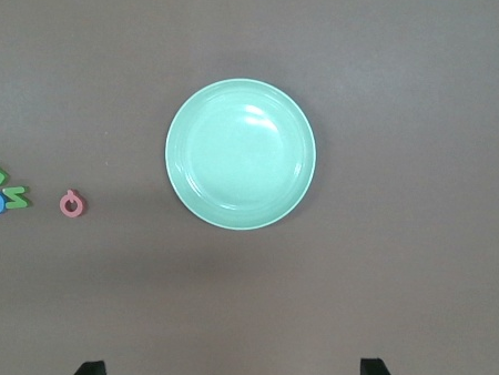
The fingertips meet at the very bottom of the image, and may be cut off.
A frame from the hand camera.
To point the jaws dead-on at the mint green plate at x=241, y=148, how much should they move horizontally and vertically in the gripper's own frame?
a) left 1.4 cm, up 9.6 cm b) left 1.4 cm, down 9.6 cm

a

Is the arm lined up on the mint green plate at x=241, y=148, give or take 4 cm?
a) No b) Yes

a

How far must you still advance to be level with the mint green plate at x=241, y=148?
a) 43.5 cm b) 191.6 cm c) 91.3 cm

a

